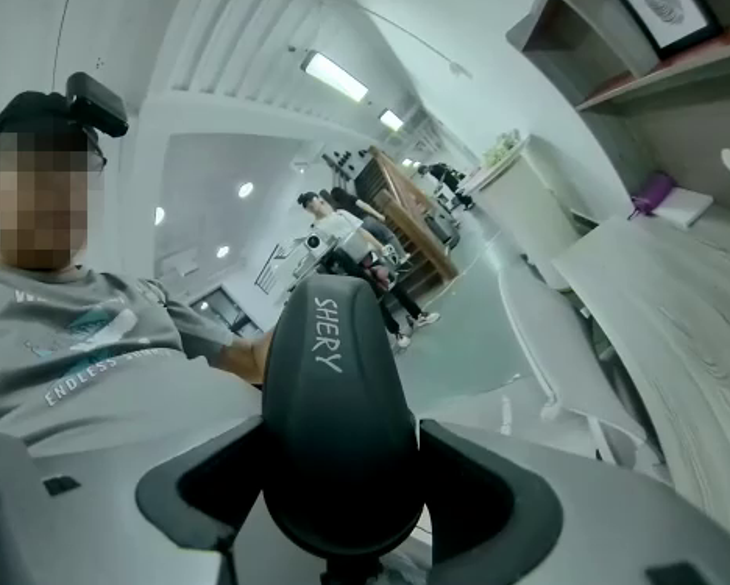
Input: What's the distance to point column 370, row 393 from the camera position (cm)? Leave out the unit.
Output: 9.6
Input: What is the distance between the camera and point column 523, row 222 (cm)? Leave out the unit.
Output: 112.2
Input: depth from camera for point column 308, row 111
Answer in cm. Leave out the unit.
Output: 245.8
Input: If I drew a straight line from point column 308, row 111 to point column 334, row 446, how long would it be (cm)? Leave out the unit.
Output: 335.6
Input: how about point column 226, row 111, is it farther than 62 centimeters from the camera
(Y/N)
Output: Y
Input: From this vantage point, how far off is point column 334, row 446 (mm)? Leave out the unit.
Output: 83
